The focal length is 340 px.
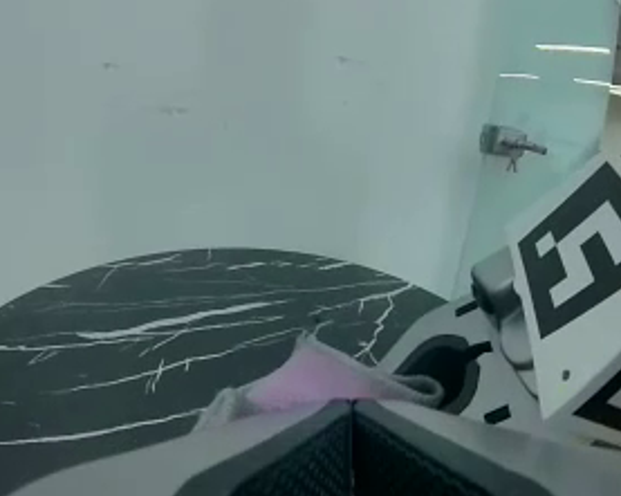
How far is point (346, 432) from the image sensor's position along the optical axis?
9.7 centimetres

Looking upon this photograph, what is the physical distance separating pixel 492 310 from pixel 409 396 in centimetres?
6.5

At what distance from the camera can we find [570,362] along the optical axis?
0.261 feet

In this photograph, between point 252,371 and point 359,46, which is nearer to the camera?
point 252,371

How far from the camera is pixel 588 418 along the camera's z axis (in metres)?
0.077

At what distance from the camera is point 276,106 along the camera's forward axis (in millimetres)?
697

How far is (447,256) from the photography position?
3.407 feet

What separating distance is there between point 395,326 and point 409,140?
1.816 ft

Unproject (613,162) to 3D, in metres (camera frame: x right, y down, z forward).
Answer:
(0.108, -0.031, 0.092)

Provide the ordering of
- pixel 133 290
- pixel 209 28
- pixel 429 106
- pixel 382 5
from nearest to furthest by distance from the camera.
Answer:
pixel 133 290 → pixel 209 28 → pixel 382 5 → pixel 429 106

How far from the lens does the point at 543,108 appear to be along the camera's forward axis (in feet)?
3.171

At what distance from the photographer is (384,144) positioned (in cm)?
82.5

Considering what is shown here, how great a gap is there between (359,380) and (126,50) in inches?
27.10

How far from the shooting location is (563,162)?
3.539ft

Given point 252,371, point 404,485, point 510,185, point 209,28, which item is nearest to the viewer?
point 404,485

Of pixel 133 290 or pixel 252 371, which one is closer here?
pixel 252 371

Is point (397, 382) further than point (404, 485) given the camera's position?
Yes

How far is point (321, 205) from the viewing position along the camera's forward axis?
81.1 centimetres

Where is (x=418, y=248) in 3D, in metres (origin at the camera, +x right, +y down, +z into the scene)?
(0.321, 0.001, 0.974)

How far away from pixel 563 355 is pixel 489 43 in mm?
1081

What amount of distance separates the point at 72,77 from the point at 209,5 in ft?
0.956

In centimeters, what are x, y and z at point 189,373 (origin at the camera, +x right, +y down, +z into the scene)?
(-14.3, 14.6, 37.8)

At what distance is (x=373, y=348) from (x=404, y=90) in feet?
2.172
